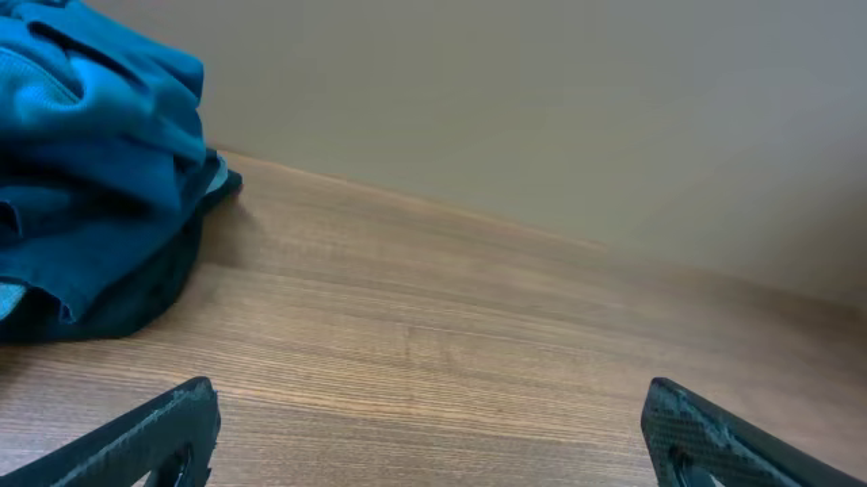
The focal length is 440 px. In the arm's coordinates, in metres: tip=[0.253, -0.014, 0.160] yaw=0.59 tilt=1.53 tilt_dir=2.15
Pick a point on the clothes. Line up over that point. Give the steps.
Clothes: at (81, 149)
Spot straight below the gripper: below the picture
Error right in the picture ~ -0.189 m
Error up in the picture ~ 0.169 m
Picture right, in the arm's axes = (cos(yaw), sin(yaw)) = (cos(0.59), sin(0.59)) = (0.831, 0.556)
Picture up, in the arm's axes = (-sin(yaw), cos(yaw)) = (-0.556, 0.831)
Move = error right * picture right + error up * picture up = -0.189 * (0.831, 0.556) + 0.169 * (-0.556, 0.831) = (-0.251, 0.035) m
Target = tip + move = (0.253, -0.014) + (-0.251, 0.035) = (0.002, 0.021) m
Length of the move = sqrt((-0.251)**2 + 0.035**2) = 0.253 m
Lined up already (within 0.02 m)? 0.253 >= 0.02, so no
